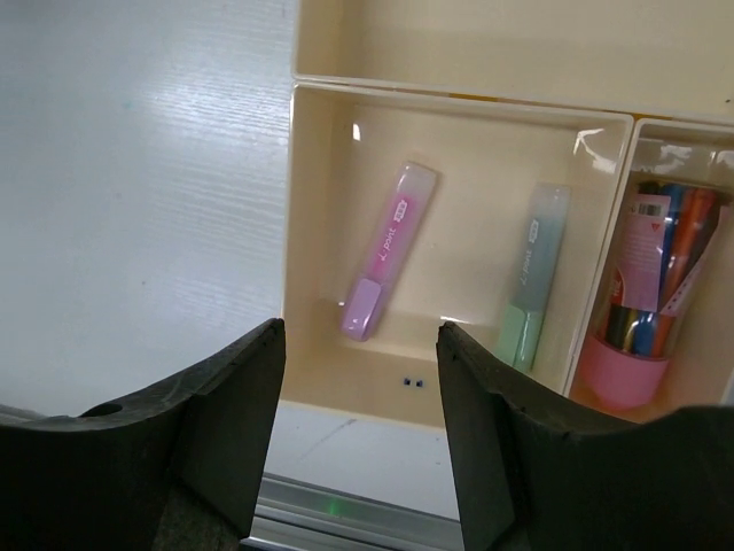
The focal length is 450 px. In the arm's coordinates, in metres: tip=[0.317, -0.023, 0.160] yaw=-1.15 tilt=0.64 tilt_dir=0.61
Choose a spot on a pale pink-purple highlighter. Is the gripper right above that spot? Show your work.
Pale pink-purple highlighter: at (384, 250)
Spot straight below the gripper: (399, 249)
Gap right in the picture ≈ -0.009 m
Gap up in the picture ≈ -0.001 m
Picture right, in the arm's axes = (cos(yaw), sin(yaw)) = (cos(-1.15), sin(-1.15)) = (0.408, -0.913)
Picture up, in the arm's axes = (-sin(yaw), cos(yaw)) = (0.913, 0.408)
Move = gap right × picture right + gap up × picture up = -0.009 × (0.408, -0.913) + (-0.001) × (0.913, 0.408) = (-0.005, 0.008) m
Target = tip + move = (0.317, -0.023) + (-0.005, 0.008) = (0.312, -0.015) m
Length of the move = √((-0.005)² + 0.008²) = 0.009 m
Lined up (within 0.02 m)? 0.009 < 0.02, so yes
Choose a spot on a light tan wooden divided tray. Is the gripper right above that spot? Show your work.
Light tan wooden divided tray: at (459, 98)
Spot straight below the gripper: (399, 249)
Gap right in the picture ≈ 0.031 m
Gap up in the picture ≈ 0.081 m
Picture right, in the arm's axes = (cos(yaw), sin(yaw)) = (cos(-1.15), sin(-1.15)) = (0.408, -0.913)
Picture up, in the arm's axes = (-sin(yaw), cos(yaw)) = (0.913, 0.408)
Move = gap right × picture right + gap up × picture up = 0.031 × (0.408, -0.913) + 0.081 × (0.913, 0.408) = (0.087, 0.005) m
Target = tip + move = (0.317, -0.023) + (0.087, 0.005) = (0.404, -0.018) m
Length of the move = √(0.087² + 0.005²) = 0.087 m
Lined up (within 0.02 m)? 0.087 ≥ 0.02, so no
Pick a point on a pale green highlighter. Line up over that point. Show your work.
Pale green highlighter: at (530, 276)
Spot straight below the gripper: (399, 249)
Gap right in the picture ≈ 0.078 m
Gap up in the picture ≈ -0.011 m
Picture right, in the arm's axes = (cos(yaw), sin(yaw)) = (cos(-1.15), sin(-1.15)) = (0.408, -0.913)
Picture up, in the arm's axes = (-sin(yaw), cos(yaw)) = (0.913, 0.408)
Move = gap right × picture right + gap up × picture up = 0.078 × (0.408, -0.913) + (-0.011) × (0.913, 0.408) = (0.022, -0.076) m
Target = tip + move = (0.317, -0.023) + (0.022, -0.076) = (0.339, -0.099) m
Length of the move = √(0.022² + (-0.076)²) = 0.079 m
Lined up to begin with (within 0.02 m)? 0.079 ≥ 0.02, so no
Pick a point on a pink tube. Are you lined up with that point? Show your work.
Pink tube: at (640, 327)
Spot straight below the gripper: (399, 249)
Gap right in the picture ≈ 0.133 m
Gap up in the picture ≈ -0.031 m
Picture right, in the arm's axes = (cos(yaw), sin(yaw)) = (cos(-1.15), sin(-1.15)) = (0.408, -0.913)
Picture up, in the arm's axes = (-sin(yaw), cos(yaw)) = (0.913, 0.408)
Move = gap right × picture right + gap up × picture up = 0.133 × (0.408, -0.913) + (-0.031) × (0.913, 0.408) = (0.026, -0.134) m
Target = tip + move = (0.317, -0.023) + (0.026, -0.134) = (0.343, -0.157) m
Length of the move = √(0.026² + (-0.134)²) = 0.136 m
Lined up (within 0.02 m)? 0.136 ≥ 0.02, so no
